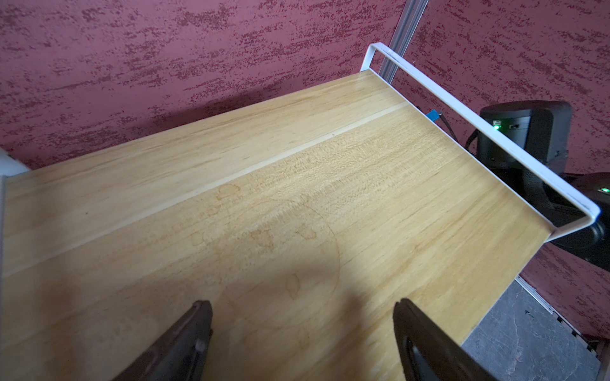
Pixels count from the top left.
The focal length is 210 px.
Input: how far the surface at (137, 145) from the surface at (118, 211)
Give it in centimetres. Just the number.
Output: 4.7
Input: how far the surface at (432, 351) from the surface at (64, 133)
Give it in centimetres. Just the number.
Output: 42.8
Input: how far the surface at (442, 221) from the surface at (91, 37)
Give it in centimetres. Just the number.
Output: 38.0
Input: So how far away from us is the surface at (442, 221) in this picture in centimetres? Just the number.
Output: 14.3
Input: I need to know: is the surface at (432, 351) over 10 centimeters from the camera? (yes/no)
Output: No.
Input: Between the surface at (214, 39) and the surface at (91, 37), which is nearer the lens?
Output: surface at (91, 37)
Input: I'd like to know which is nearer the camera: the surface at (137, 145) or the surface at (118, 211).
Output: surface at (118, 211)
